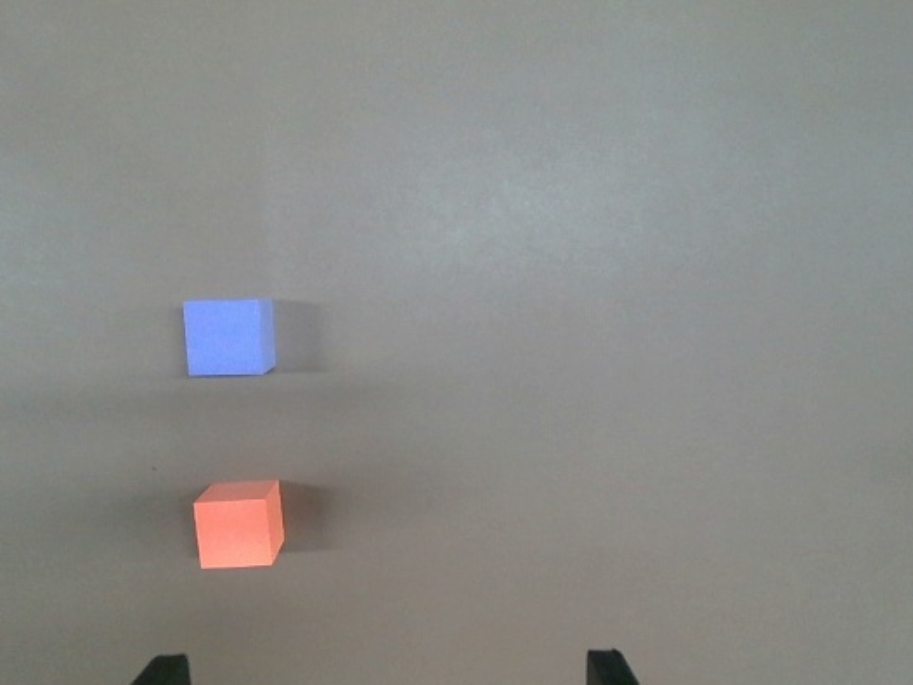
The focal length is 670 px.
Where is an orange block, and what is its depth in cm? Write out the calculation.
Position in the image: (239, 515)
Edges: (197, 526), (281, 522)
Size in pixels = √((281 - 197)² + (526 - 522)²) = 84 px
Actual size ≈ 7.1 cm
Distance from the camera = focal length · actual size / size in pixels = 670 · 7.1 / 84 = 56.6 cm
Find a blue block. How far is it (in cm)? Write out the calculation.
Position in the image: (231, 333)
Edges: (186, 338), (273, 336)
Size in pixels = √((273 - 186)² + (338 - 336)²) = 87 px
Actual size ≈ 6.9 cm
Distance from the camera = focal length · actual size / size in pixels = 670 · 6.9 / 87 = 53.1 cm
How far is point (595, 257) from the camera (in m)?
0.591
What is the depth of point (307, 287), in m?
0.589
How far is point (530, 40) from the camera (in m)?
0.552
